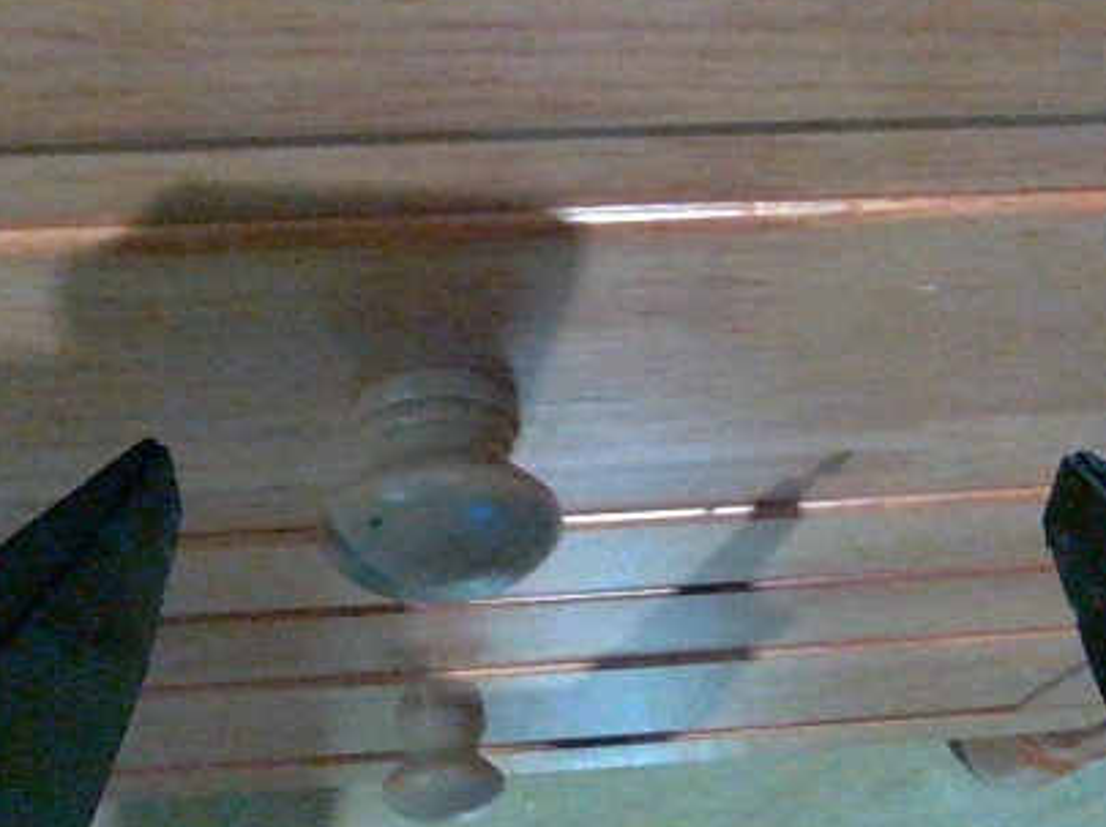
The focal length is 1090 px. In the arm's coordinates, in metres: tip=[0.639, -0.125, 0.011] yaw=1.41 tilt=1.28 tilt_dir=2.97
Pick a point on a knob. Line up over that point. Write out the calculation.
Knob: at (443, 495)
Going straight down, the gripper lands at: (603, 508)
Gap right in the image: about -0.015 m
Gap up in the image: about -0.002 m
Image right, in the arm's axes = (cos(yaw), sin(yaw)) = (cos(1.41), sin(1.41)) = (0.160, 0.987)
Image up, in the arm's axes = (-sin(yaw), cos(yaw)) = (-0.987, 0.160)
Move = gap right * image right + gap up * image up = -0.015 * (0.160, 0.987) + (-0.002) * (-0.987, 0.160) = (0.000, -0.015) m
Target = tip + move = (0.639, -0.125) + (0.000, -0.015) = (0.639, -0.140) m
Length of the move = sqrt(0.000^2 + (-0.015)^2) = 0.015 m
Lined up to begin with (within 0.02 m)? 0.015 < 0.02, so yes
